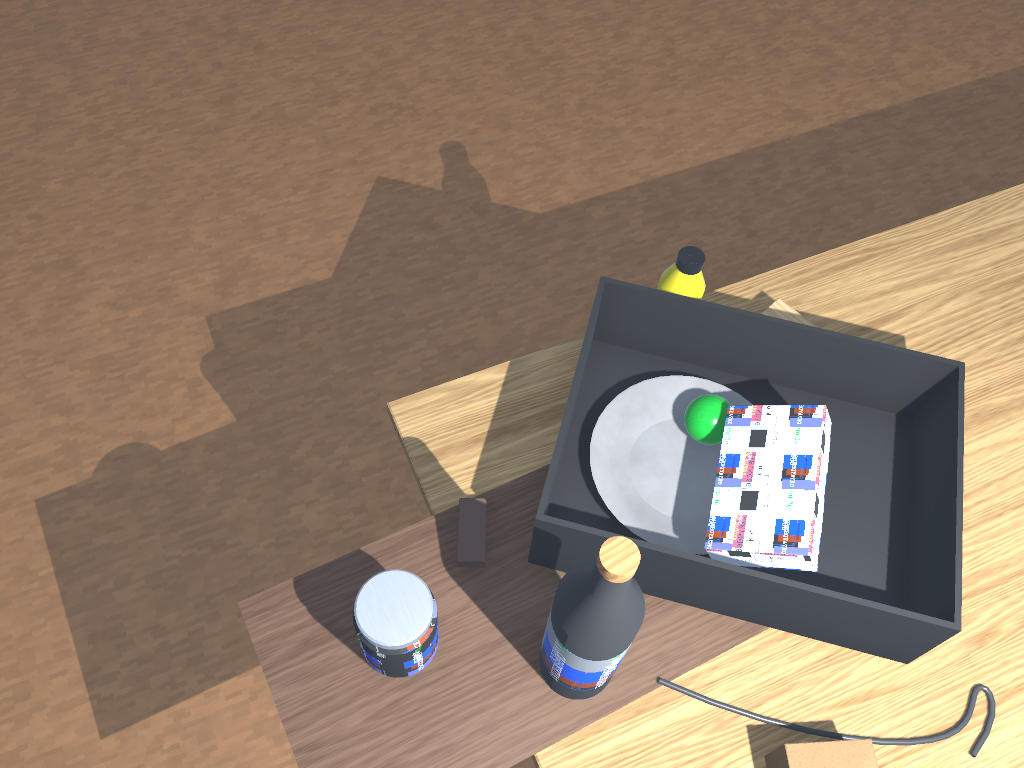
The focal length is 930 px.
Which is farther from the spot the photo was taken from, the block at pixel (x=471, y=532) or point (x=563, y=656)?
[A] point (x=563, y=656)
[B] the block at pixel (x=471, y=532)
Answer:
B
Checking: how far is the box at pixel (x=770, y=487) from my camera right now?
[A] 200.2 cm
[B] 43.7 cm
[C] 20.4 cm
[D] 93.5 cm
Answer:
D
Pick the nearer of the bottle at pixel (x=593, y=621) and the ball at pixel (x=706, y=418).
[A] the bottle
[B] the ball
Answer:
A
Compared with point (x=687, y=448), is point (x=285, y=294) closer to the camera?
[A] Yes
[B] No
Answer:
B
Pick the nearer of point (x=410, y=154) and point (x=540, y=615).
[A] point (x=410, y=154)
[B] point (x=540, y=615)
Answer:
B
